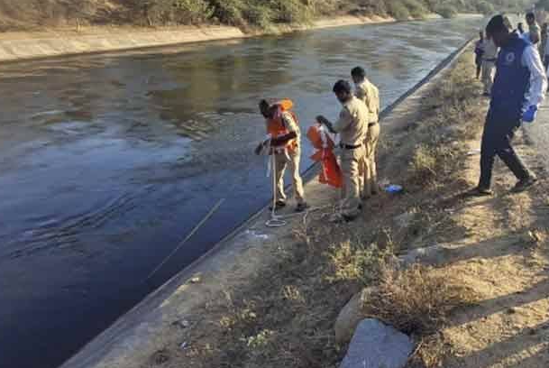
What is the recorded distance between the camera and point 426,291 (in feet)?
10.8

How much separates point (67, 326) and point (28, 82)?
17.1 metres

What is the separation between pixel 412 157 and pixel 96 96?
13.0 m

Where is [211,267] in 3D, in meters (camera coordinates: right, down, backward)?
(-0.74, 1.00, -6.11)

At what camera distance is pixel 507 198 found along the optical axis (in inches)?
197

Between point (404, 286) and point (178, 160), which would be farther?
point (178, 160)

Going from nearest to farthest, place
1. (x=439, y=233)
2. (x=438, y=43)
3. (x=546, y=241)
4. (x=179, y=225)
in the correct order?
(x=546, y=241)
(x=439, y=233)
(x=179, y=225)
(x=438, y=43)

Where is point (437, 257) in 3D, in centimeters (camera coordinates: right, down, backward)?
(140, 63, -401)

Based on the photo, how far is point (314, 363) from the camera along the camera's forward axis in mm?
3555

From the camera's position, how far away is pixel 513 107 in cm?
455

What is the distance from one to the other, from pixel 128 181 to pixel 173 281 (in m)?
3.95

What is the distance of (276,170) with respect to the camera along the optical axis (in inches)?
298

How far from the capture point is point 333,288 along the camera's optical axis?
4.57m

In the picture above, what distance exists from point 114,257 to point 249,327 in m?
3.16

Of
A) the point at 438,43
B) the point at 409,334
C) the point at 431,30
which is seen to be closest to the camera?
the point at 409,334

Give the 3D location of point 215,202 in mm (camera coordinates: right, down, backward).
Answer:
(-1005, 308, -8755)

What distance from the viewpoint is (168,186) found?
30.8 feet

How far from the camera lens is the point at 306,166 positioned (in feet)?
35.7

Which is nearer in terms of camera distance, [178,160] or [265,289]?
[265,289]

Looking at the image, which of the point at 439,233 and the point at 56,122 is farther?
the point at 56,122

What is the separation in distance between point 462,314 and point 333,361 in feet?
3.18

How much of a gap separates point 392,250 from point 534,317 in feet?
5.85

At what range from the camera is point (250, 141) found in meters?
12.2
